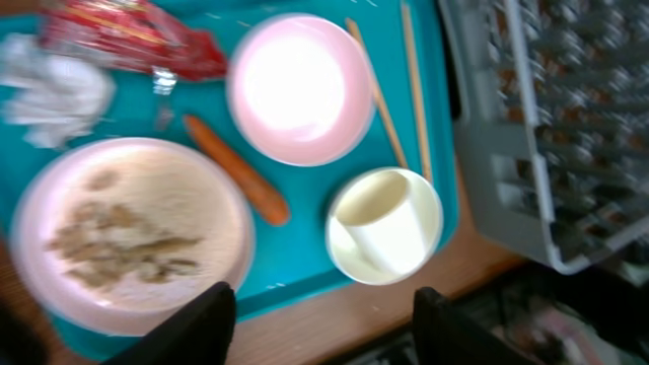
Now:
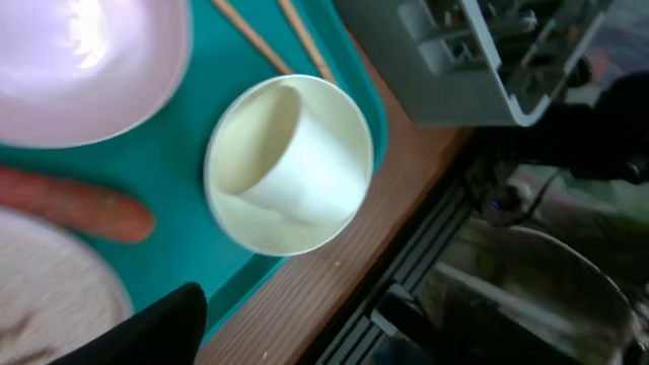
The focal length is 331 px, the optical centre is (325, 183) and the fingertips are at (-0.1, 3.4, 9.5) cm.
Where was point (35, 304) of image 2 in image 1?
[205, 234]
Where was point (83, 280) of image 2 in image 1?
[234, 233]
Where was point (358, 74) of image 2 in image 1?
[448, 184]
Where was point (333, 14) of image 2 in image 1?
[446, 142]
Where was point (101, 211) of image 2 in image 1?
[268, 199]
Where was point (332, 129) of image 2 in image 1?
[419, 213]
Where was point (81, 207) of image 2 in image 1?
[261, 193]
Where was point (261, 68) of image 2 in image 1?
[389, 158]
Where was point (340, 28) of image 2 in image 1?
[448, 152]
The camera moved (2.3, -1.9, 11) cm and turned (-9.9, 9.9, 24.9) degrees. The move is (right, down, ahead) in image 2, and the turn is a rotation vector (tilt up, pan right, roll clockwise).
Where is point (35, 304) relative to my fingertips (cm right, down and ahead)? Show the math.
In image 1: (205, 234)
Lens distortion: small
Without the rotation = (205, 234) rotated by (9.9, -9.9, -24.9) degrees = (164, 240)
Disparity in x = 164 - 35 = 129 px
Pixels from centre = 164 - 325 = -161 px
Depth = (focal length * move right - pixels from centre * move ahead) / disparity = (331 * 2.3 - (-161) * 11) / 129 = (761.3 - (-1771)) / 129 = 2532.3 / 129 = 19.6 cm
Right of the camera: about -17.4 cm
Down from the camera: about 7.3 cm
Offset = (right, down, depth) - fingertips = (-17.4, 7.3, 19.6) - (-0.1, 3.4, 9.5) = (-17.3, 3.9, 10.1) cm
Between the fingers? no
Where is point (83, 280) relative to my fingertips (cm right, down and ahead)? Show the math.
In image 1: (234, 233)
Lens distortion: small
Without the rotation = (234, 233) rotated by (9.9, -9.9, -24.9) degrees = (192, 226)
Disparity in x = 192 - 83 = 109 px
Pixels from centre = 192 - 325 = -133 px
Depth = (focal length * move right - pixels from centre * move ahead) / disparity = (331 * 2.3 - (-133) * 11) / 109 = (761.3 - (-1463)) / 109 = 2224.3 / 109 = 20.4 cm
Right of the camera: about -15.2 cm
Down from the camera: about 6.1 cm
Offset = (right, down, depth) - fingertips = (-15.2, 6.1, 20.4) - (-0.1, 3.4, 9.5) = (-15.1, 2.7, 10.9) cm
Between the fingers? no
